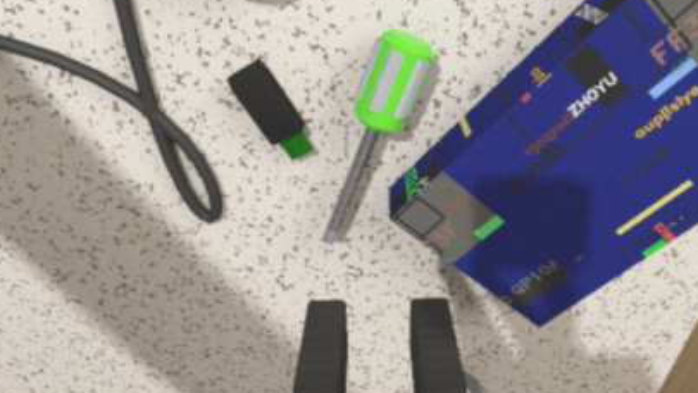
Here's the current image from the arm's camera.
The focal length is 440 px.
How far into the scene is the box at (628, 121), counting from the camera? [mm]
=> 177mm.
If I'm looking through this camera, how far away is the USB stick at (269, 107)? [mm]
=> 205mm.
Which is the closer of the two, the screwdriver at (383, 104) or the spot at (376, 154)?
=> The screwdriver at (383, 104).
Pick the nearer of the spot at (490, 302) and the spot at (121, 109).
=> The spot at (121, 109).
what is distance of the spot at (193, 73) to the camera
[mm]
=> 208mm.
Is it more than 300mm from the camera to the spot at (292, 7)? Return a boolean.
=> False
